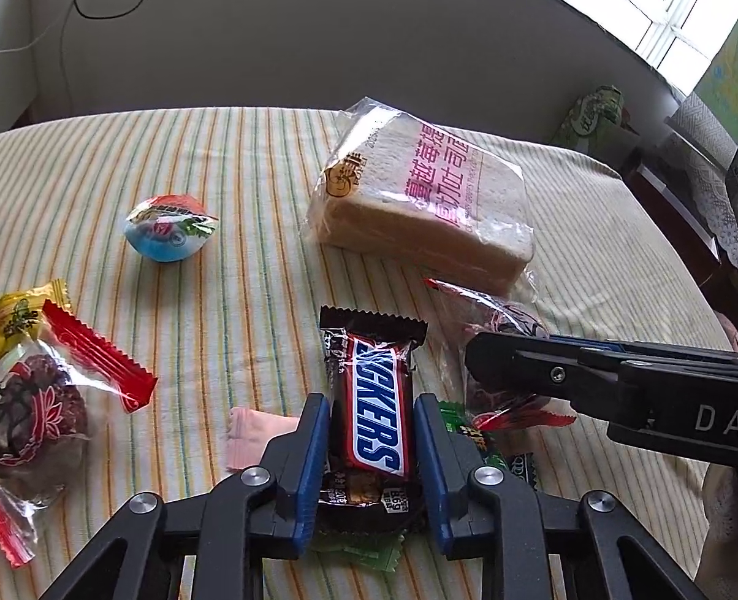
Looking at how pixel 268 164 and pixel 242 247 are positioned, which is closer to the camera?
pixel 242 247

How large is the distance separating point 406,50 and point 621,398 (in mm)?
659

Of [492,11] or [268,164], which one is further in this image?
[492,11]

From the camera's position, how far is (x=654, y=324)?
8.87 inches

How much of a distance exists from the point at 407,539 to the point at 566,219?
25.7 centimetres

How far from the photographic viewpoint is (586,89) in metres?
0.677

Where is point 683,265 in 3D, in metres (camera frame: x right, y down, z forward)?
(0.338, -0.039, 0.301)

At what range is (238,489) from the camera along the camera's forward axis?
0.071m

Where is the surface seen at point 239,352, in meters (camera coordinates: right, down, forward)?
(-0.048, 0.019, 0.134)

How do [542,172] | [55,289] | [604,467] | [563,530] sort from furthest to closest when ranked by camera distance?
[542,172], [604,467], [55,289], [563,530]

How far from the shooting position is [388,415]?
11.3 cm

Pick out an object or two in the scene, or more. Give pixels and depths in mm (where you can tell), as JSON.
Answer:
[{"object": "bagged bread loaf", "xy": [428, 206], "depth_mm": 165}, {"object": "jelly cup", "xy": [168, 230], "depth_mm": 135}, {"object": "pink sweet", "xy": [251, 434], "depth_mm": 115}, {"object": "striped tablecloth", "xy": [257, 175], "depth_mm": 194}, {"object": "yellow candy", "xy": [21, 316]}]

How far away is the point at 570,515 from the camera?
6.3 centimetres

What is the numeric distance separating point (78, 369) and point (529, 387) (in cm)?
14.6

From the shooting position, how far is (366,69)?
1.860 feet

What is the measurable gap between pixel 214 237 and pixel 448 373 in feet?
0.395

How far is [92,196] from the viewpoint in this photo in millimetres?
154

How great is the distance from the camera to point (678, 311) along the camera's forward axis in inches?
9.72
